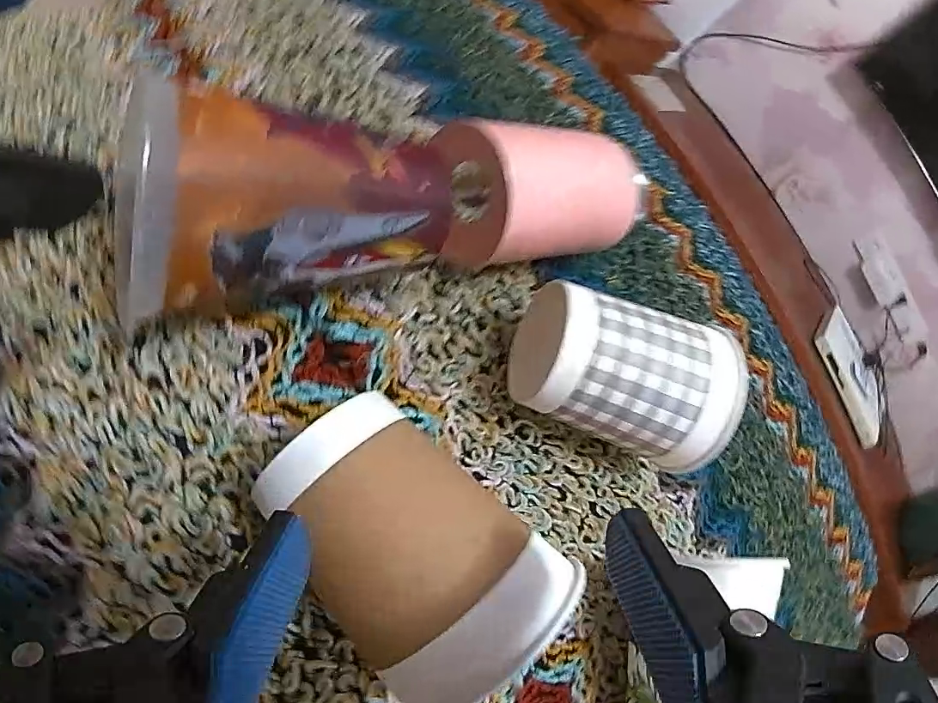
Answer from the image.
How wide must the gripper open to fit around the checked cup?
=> 58 millimetres
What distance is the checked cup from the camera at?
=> 196 millimetres
